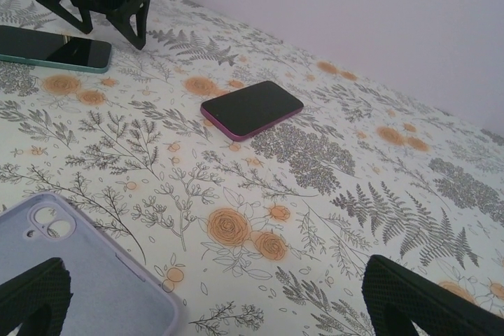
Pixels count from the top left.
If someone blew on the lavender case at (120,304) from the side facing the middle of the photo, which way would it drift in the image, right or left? left
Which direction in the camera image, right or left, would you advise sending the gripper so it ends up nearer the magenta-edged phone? right
